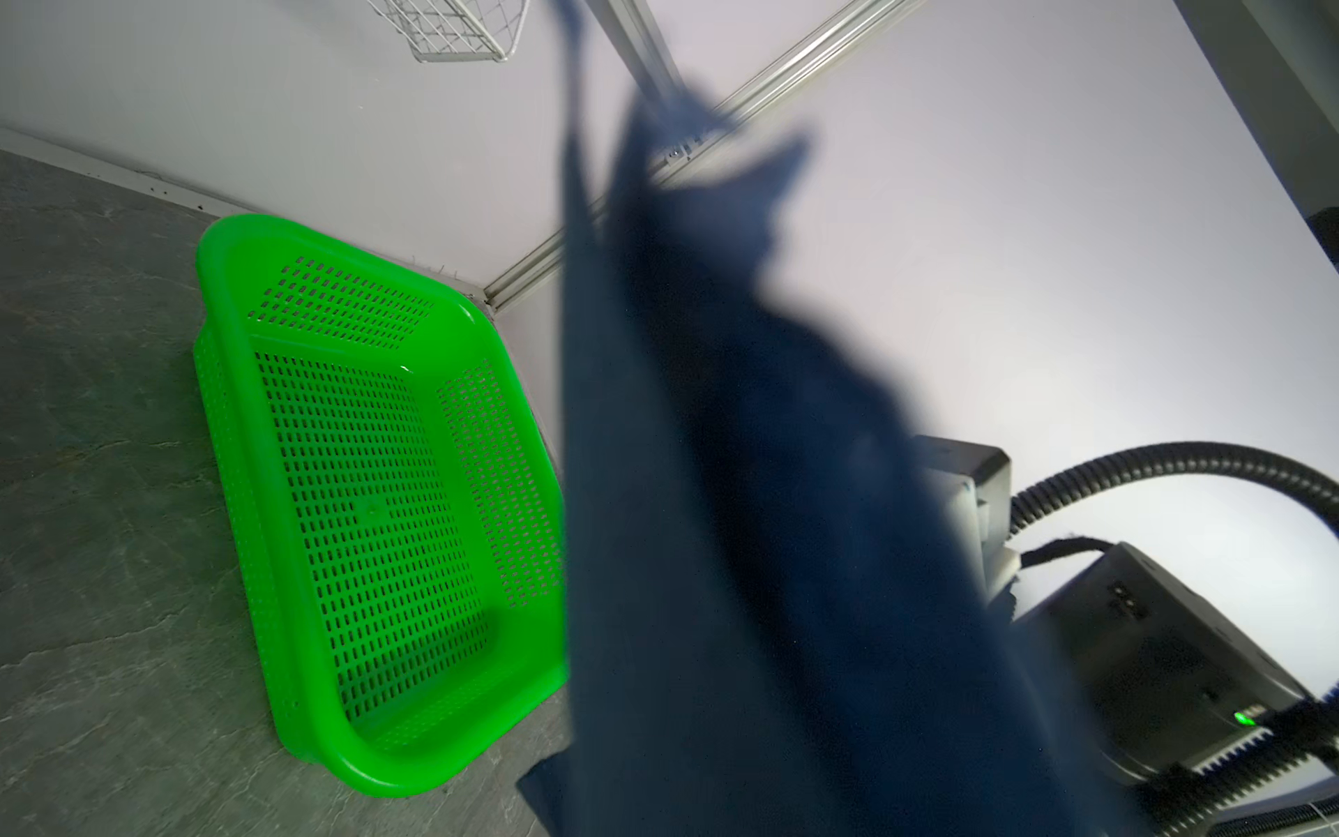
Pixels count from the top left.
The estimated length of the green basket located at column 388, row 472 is 37.2 cm.
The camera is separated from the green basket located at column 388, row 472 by 43.7 cm.
